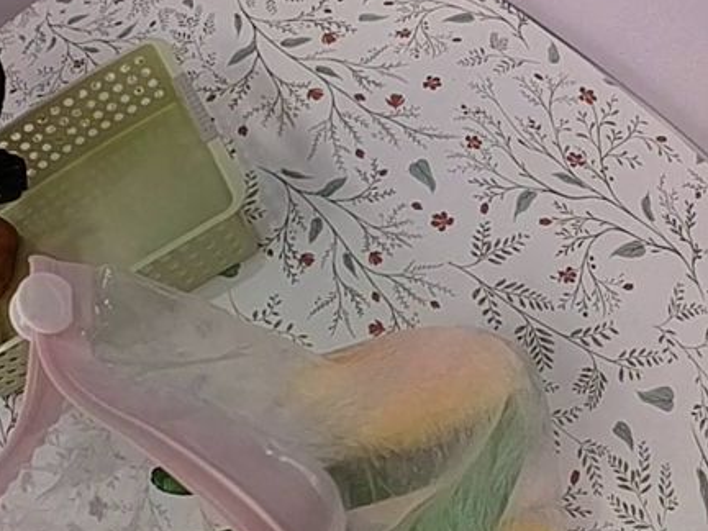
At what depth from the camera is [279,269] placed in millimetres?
433

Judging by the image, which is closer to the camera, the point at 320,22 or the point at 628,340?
the point at 628,340

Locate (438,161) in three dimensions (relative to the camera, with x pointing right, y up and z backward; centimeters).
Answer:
(7.1, 8.6, -45.8)

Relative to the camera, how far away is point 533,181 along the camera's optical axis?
0.44 m

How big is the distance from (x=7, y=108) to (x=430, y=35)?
48.1cm

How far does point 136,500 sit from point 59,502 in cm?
7.1

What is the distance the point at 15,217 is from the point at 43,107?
0.12 meters

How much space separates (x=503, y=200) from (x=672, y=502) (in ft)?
0.88

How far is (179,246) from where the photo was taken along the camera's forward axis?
1.189 feet

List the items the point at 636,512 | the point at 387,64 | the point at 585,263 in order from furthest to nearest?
the point at 387,64 > the point at 585,263 > the point at 636,512

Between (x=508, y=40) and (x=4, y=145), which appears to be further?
(x=508, y=40)

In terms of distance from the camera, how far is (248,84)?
51.2 cm

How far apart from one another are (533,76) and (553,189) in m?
0.12

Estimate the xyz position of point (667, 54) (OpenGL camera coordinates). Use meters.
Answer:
(0.284, 0.185, -0.423)

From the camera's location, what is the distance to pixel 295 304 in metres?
0.42

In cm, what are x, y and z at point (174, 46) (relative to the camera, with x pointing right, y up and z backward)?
(-19.0, 23.5, -54.6)

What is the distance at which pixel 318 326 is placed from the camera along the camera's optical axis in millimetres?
413

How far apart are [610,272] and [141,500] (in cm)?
39.7

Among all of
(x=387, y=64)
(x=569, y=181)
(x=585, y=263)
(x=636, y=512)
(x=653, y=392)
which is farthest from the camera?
(x=387, y=64)

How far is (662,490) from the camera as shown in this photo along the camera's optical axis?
340 millimetres

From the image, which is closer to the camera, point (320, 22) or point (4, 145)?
point (4, 145)

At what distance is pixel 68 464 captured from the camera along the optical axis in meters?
0.38

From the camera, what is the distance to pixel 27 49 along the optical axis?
583 mm
